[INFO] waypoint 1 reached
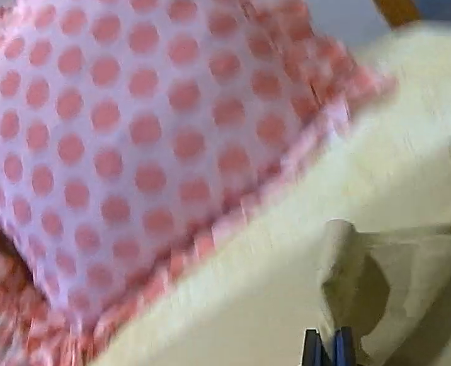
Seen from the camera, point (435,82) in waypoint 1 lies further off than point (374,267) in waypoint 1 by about 14.9 cm.
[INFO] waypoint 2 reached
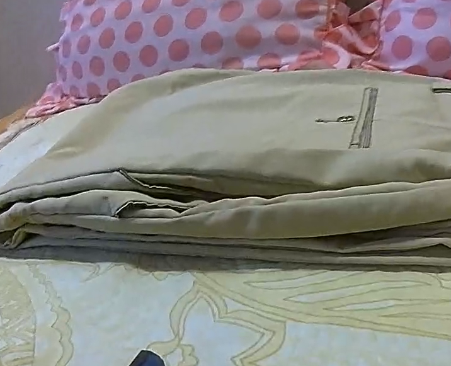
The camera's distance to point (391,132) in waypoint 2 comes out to 22.0 cm.
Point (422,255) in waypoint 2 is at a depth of 14.0 cm.
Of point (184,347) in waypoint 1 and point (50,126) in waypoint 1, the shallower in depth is point (184,347) in waypoint 1.
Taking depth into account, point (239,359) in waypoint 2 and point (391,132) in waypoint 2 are 16.7 cm apart.
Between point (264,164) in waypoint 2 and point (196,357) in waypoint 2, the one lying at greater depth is point (264,164) in waypoint 2.
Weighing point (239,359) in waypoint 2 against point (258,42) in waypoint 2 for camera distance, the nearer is point (239,359) in waypoint 2.
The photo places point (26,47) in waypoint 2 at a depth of 71.2 cm.
